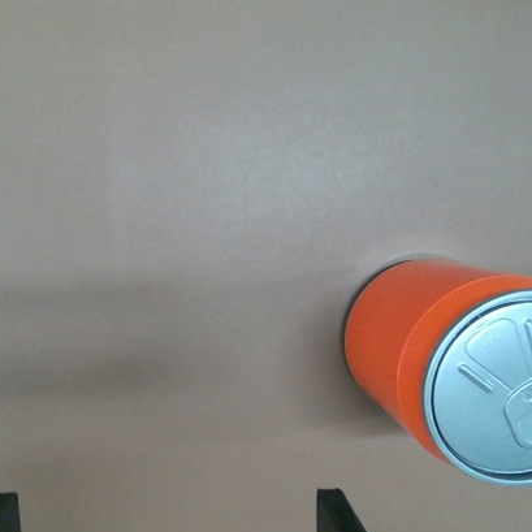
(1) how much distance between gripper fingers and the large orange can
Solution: 33 cm
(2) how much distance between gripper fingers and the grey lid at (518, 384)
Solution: 35 cm
